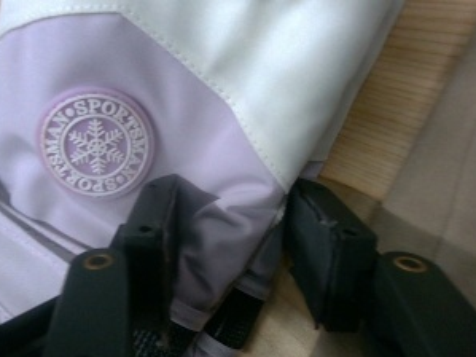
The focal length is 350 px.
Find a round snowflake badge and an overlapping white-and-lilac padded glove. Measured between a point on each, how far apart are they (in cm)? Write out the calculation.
Round snowflake badge: pixel (94, 134), depth ≈ 8.7 cm
Overlapping white-and-lilac padded glove: pixel (199, 90), depth ≈ 8.6 cm
Gap across the image ≈ 2.9 cm
Depth gap = 8.7 − 8.6 = 0.1 cm
Distance = √(gap across the image² + depth gap²) = √(2.9² + 0.1²) = 2.9 cm
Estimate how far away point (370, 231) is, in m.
0.07
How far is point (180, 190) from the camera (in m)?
0.09
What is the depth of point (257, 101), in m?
0.08
